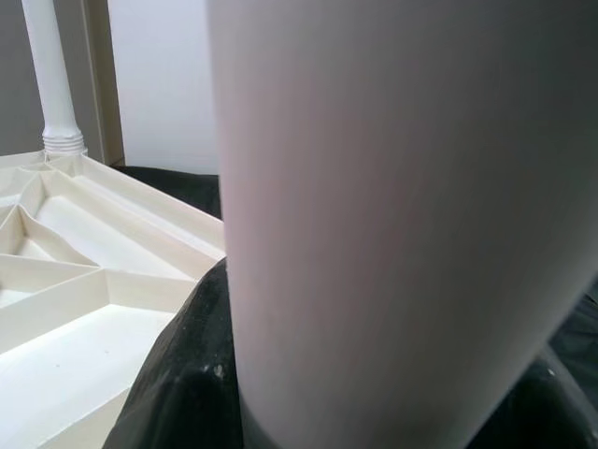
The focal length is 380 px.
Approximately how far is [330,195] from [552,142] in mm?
27

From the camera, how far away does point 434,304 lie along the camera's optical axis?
54 mm

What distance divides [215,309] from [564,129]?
5.9 cm

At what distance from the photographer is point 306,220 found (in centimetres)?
5.4

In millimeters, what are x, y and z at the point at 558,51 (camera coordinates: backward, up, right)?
(-41, 18, 28)

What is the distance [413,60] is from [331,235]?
0.079ft

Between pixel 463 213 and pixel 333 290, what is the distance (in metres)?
0.021

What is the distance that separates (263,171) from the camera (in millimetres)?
56

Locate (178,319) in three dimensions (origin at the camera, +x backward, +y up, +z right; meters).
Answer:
(-0.071, -0.019, -0.023)

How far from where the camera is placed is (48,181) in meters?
0.571

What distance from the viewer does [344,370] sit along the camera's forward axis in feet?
0.197

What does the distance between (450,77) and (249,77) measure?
0.027 meters

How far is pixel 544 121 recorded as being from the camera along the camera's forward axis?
0.144 feet

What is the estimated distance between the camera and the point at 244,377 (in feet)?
0.207

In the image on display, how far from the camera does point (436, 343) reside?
0.056 metres

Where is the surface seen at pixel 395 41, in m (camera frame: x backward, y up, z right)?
(-0.043, 0.020, 0.011)

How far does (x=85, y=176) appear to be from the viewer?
0.601 m
